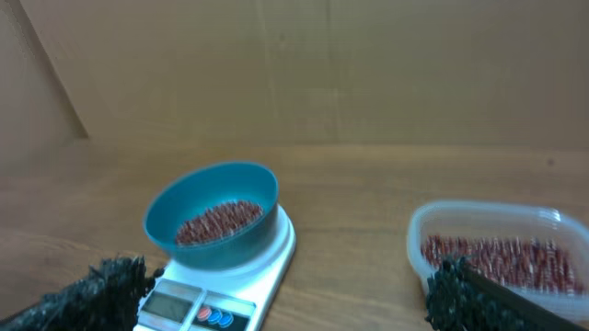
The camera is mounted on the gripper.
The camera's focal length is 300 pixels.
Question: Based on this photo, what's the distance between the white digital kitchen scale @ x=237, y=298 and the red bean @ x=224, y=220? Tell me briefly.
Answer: About 10.7 centimeters apart.

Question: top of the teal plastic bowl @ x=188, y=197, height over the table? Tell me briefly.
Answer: It reaches 10.0 centimeters.

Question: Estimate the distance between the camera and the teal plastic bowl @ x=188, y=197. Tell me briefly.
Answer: The depth is 43.3 centimeters.

